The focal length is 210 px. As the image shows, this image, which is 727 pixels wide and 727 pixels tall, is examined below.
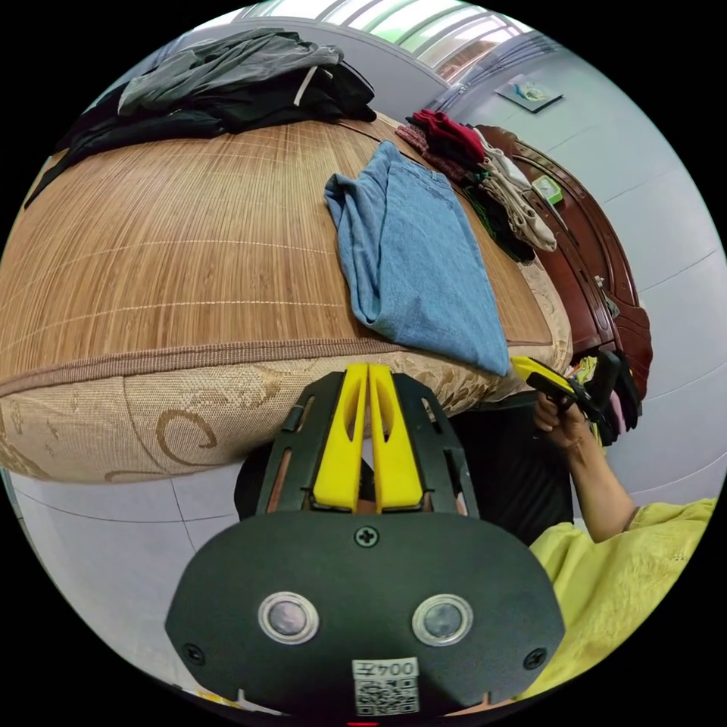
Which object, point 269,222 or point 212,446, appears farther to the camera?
point 269,222

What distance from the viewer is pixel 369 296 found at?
0.757 feet

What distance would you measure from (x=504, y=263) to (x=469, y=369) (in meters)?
0.72

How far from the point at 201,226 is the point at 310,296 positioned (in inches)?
6.15

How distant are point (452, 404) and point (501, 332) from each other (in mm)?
198

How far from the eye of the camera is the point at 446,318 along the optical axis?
278 millimetres

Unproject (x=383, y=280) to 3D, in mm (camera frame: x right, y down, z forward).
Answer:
(22, -105, 236)

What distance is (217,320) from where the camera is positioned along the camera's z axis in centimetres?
15.3

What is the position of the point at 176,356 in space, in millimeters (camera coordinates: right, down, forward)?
(-147, -11, 128)

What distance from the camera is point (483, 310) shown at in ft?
1.22

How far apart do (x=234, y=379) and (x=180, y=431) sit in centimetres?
6.6

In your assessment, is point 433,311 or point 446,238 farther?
point 446,238

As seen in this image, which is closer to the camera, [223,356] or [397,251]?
[223,356]

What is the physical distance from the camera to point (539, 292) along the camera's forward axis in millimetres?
873

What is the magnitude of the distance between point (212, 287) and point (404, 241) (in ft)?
0.88

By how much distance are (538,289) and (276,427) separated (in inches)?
52.14

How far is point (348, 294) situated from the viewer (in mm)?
237

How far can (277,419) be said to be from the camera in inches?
6.85

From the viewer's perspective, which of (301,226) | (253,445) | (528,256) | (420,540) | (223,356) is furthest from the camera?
(528,256)

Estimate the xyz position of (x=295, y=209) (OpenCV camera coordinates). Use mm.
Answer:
(-95, -220, 235)

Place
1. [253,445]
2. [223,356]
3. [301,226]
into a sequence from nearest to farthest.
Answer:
[223,356], [253,445], [301,226]

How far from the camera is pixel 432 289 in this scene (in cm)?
28.5

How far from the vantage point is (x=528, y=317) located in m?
0.64
